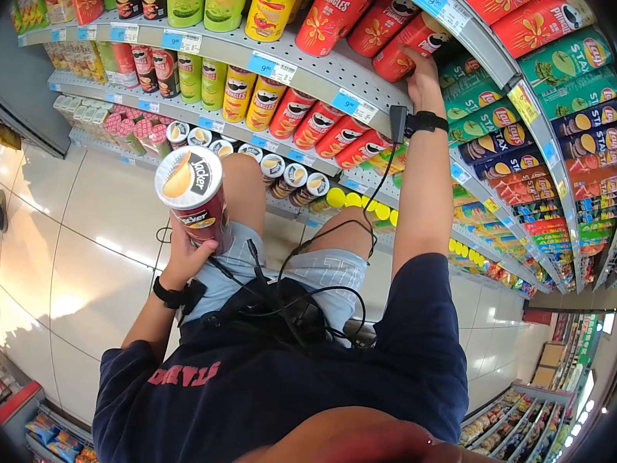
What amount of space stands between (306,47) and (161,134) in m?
0.564

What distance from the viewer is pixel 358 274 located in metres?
0.572

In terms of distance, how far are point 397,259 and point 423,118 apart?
9.10 inches

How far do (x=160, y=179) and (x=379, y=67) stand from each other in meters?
0.429

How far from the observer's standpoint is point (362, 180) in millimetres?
719

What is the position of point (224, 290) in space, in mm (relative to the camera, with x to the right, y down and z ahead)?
(-163, 116, 432)

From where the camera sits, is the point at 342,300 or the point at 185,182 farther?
the point at 342,300

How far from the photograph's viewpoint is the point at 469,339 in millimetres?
1746

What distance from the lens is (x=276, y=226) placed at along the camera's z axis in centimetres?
103.0

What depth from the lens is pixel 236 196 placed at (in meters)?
0.466

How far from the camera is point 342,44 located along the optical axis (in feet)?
1.181

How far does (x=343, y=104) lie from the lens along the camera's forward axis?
14.75 inches

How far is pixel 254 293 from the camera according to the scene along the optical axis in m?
0.420

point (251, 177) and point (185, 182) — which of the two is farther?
point (251, 177)

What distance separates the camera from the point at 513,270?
1.284 metres

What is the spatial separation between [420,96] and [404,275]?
11.62 inches

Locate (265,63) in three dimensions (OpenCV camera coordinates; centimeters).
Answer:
(-7.0, -28.0, 31.7)

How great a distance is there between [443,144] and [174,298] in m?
0.520

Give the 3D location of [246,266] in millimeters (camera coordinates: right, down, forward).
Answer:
(-124, 70, 457)

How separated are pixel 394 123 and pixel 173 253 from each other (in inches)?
17.05
